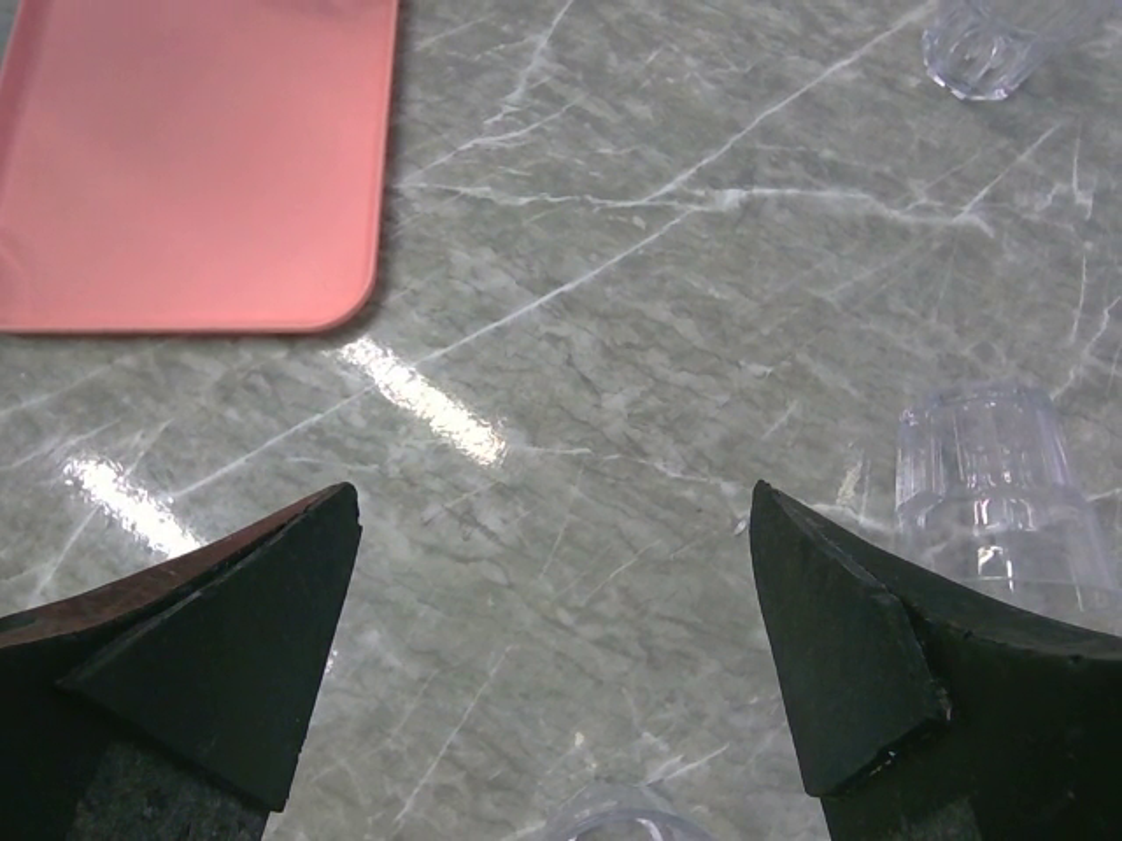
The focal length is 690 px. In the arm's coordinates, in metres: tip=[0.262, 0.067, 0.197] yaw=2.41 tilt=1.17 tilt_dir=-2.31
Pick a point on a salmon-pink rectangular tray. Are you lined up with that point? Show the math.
Salmon-pink rectangular tray: pixel (193, 144)
Where the gripper would land if it went straight down: (559, 571)
Error right in the image ≈ -0.212 m
Error up in the image ≈ 0.237 m
Image right, in the arm's axes = (cos(yaw), sin(yaw)) = (cos(2.41), sin(2.41)) = (-0.744, 0.668)
Image up, in the arm's axes = (-sin(yaw), cos(yaw)) = (-0.668, -0.744)
Move = error right × image right + error up × image up = -0.212 × (-0.744, 0.668) + 0.237 × (-0.668, -0.744) = (-0.001, -0.318) m
New position = tip + move = (0.262, 0.067) + (-0.001, -0.318) = (0.261, -0.251) m
Length of the move = √((-0.001)² + (-0.318)²) = 0.318 m
Lined up (within 0.02 m)? 0.318 ≥ 0.02, so no
